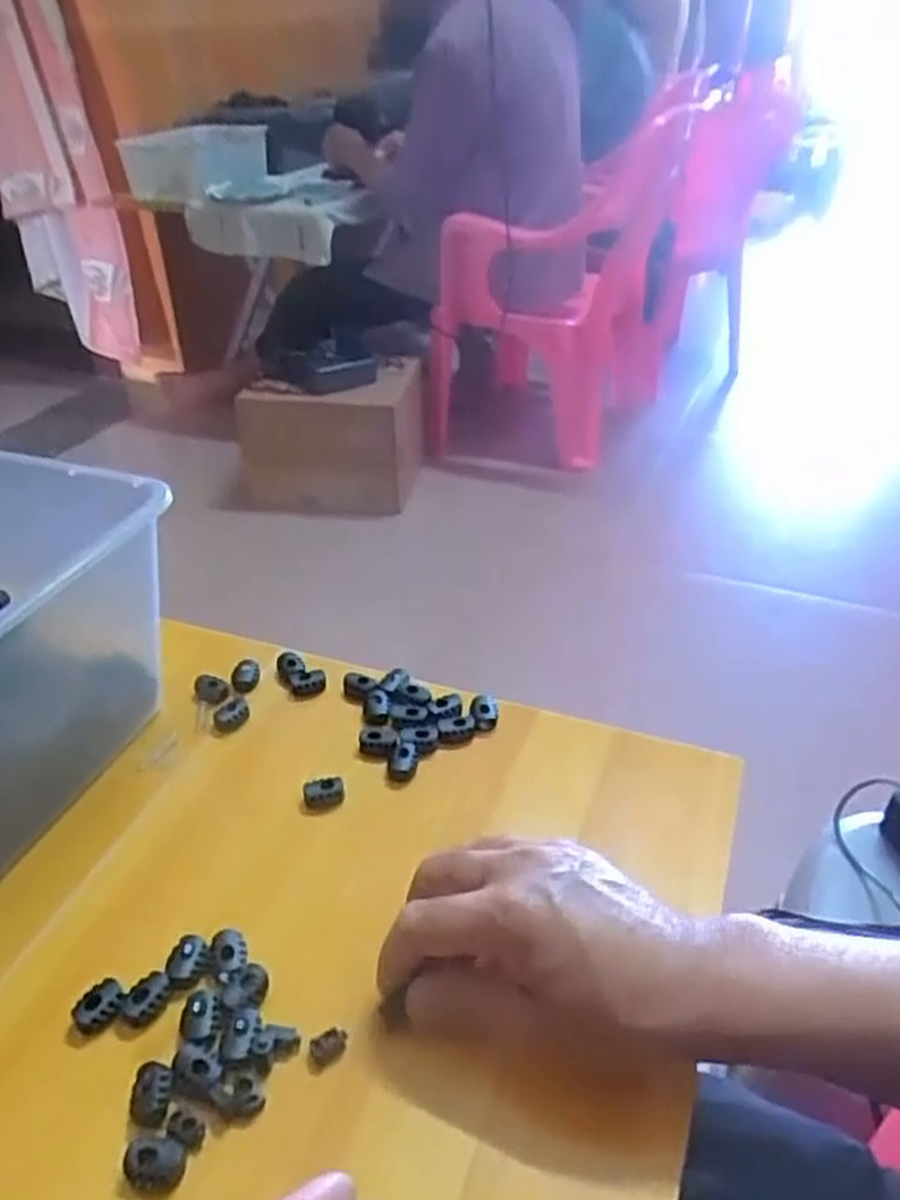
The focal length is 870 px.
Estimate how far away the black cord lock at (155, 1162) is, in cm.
32.8
